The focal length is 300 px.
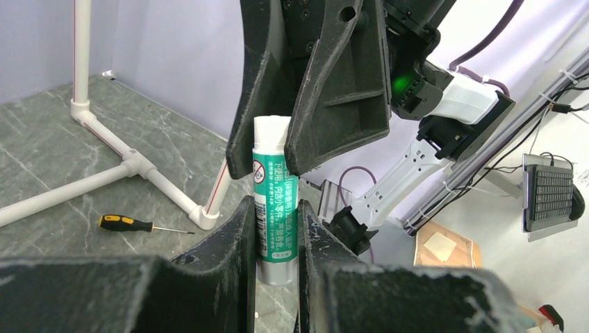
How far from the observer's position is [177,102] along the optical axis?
2.907 feet

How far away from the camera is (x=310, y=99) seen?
12.2cm

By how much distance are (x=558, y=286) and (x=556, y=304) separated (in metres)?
0.11

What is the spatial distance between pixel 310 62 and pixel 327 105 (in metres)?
0.02

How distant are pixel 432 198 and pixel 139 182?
0.76m

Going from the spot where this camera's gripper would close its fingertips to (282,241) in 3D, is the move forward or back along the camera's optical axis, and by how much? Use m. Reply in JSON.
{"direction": "back", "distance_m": 0.059}

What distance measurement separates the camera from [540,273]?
1164mm

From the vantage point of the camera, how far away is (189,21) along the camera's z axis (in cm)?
75.8

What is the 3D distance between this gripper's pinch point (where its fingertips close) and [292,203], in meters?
0.02

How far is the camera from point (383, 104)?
16.2cm

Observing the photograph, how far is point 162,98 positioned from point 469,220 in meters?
1.12

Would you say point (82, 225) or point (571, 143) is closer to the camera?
point (82, 225)

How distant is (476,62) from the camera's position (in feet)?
2.39

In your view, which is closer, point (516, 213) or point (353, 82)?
point (353, 82)

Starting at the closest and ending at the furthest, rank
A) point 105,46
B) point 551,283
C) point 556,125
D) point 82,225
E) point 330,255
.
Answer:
point 330,255 < point 82,225 < point 105,46 < point 556,125 < point 551,283

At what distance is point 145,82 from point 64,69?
201 millimetres

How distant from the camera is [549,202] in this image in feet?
2.29

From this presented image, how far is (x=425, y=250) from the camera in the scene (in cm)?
87.0

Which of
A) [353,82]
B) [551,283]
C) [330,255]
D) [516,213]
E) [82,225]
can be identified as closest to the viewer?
[330,255]

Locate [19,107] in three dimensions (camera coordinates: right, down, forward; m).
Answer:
(-0.568, -0.127, 0.614)

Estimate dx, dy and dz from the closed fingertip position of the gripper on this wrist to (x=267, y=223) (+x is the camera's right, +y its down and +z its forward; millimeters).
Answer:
(-3, 2, -43)

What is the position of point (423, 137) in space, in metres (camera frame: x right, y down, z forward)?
(0.224, -0.053, 0.516)

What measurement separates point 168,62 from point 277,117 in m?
0.83

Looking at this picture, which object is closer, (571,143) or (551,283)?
(571,143)

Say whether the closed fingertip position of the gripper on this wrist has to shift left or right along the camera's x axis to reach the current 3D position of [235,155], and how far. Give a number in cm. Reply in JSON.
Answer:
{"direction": "left", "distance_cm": 1.8}

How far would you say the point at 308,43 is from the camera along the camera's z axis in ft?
0.57

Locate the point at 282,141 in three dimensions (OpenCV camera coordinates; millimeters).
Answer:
(-5, -11, 120)
